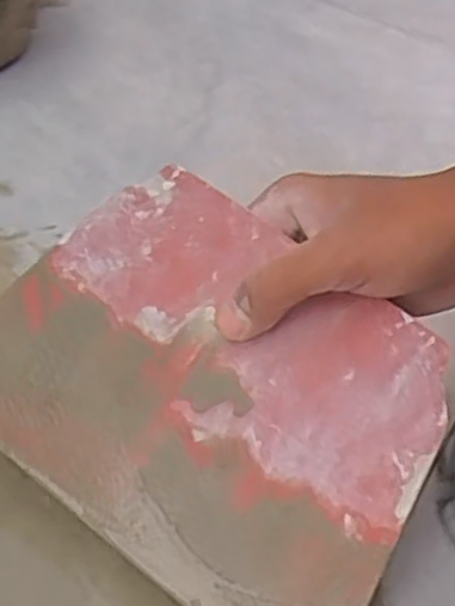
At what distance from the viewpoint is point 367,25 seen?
0.73 metres

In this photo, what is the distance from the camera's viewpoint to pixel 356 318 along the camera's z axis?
0.33 metres

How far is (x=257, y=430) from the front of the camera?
0.33 m

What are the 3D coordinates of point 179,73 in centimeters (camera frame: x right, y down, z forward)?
(-3.8, -18.0, 63.3)

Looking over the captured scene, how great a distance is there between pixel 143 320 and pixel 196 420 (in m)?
0.05

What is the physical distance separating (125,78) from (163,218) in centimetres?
30.0

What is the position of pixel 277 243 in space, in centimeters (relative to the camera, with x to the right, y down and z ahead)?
(2.1, -2.6, 34.7)

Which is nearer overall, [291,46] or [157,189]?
[157,189]

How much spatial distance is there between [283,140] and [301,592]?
34.9 cm

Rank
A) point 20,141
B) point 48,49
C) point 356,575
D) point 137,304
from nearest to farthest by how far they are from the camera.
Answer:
point 356,575 → point 137,304 → point 20,141 → point 48,49

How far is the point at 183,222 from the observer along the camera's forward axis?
0.35 meters

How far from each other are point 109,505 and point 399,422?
0.12 m

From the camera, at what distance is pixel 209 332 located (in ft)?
1.12

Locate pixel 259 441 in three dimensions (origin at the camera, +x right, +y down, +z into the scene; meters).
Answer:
(0.013, 0.056, 0.328)

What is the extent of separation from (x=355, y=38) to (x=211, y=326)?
0.45 m

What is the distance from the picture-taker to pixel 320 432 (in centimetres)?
32.4

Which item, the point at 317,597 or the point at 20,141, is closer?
the point at 317,597

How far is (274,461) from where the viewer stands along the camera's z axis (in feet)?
1.06

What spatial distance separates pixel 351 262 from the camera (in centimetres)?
31.4

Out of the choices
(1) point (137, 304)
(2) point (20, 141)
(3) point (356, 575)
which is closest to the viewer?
(3) point (356, 575)

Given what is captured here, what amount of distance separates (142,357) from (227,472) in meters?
0.06

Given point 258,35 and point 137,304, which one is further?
point 258,35

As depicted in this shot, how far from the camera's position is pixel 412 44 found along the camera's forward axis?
715 millimetres
